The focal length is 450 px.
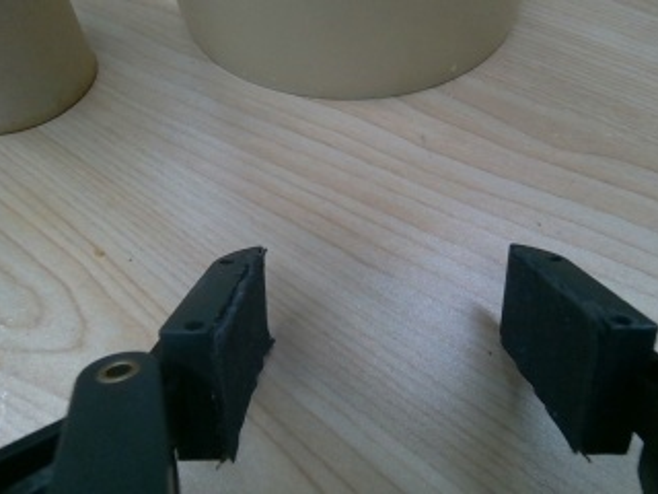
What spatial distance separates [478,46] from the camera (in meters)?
0.15

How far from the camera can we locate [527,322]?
8.0 centimetres

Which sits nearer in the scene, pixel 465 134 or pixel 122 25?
pixel 465 134

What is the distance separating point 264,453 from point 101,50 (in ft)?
0.50

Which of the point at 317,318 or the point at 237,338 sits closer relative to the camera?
the point at 237,338

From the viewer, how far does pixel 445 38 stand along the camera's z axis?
0.453 feet

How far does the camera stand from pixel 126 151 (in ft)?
0.46

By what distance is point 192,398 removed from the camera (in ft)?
0.21

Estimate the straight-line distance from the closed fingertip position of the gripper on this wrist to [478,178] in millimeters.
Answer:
44

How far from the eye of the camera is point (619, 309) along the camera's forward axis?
0.204 feet

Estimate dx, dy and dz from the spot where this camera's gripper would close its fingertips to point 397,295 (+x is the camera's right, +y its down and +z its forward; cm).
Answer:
(0.4, 0.6, 0.0)

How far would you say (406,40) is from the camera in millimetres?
134

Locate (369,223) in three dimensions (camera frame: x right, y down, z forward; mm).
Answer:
(11, -7, 124)

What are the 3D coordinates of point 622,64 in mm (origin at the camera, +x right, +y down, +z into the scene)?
(105, -65, 154)

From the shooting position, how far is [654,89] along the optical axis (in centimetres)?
14.7

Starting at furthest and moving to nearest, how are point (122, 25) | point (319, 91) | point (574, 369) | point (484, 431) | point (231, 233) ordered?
point (122, 25), point (319, 91), point (231, 233), point (484, 431), point (574, 369)

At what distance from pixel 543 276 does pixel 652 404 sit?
0.078ft

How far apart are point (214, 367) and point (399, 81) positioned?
115 millimetres

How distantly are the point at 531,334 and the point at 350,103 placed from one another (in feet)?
0.32

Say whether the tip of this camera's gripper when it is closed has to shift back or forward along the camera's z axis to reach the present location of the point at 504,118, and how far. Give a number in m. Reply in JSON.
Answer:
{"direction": "forward", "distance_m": 0.031}

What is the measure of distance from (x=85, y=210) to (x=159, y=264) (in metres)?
0.03

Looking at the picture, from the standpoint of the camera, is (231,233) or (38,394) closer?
(38,394)

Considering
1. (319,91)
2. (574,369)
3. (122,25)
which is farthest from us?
(122,25)

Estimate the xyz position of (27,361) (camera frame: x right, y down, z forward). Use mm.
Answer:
(-70, 27, 106)

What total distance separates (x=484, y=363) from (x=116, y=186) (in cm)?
11.2

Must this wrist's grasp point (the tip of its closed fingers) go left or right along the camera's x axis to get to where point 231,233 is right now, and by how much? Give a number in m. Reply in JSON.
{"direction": "left", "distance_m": 0.040}

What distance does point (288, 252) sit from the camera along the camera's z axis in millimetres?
120
